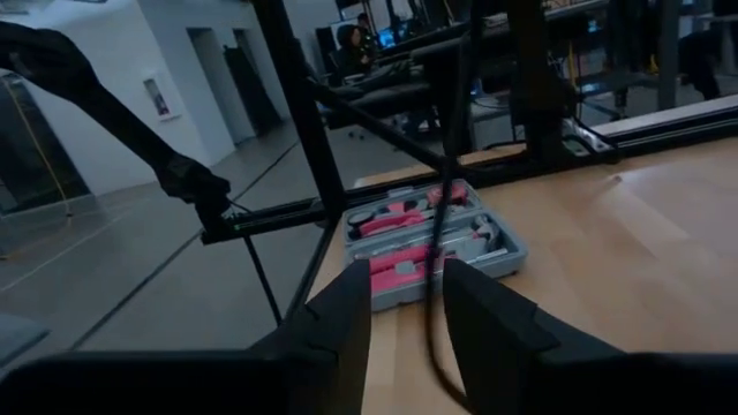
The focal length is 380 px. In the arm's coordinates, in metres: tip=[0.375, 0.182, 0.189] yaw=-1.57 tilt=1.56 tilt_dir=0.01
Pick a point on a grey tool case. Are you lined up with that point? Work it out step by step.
Grey tool case: pixel (496, 254)
Where the gripper would land, going straight down: below the image
Error right in the image: about 0.077 m
Error up in the image: about 0.259 m
Image right, in the arm's axes = (cos(yaw), sin(yaw)) = (cos(-1.57), sin(-1.57)) = (0.001, -1.000)
Image up, in the arm's axes = (-sin(yaw), cos(yaw)) = (1.000, 0.001)
Move = error right * image right + error up * image up = 0.077 * (0.001, -1.000) + 0.259 * (1.000, 0.001) = (0.259, -0.077) m
Target = tip + move = (0.375, 0.182) + (0.259, -0.077) = (0.634, 0.105) m
Length of the move = sqrt(0.259^2 + (-0.077)^2) = 0.270 m
Lined up (within 0.02 m)? 0.270 >= 0.02, so no
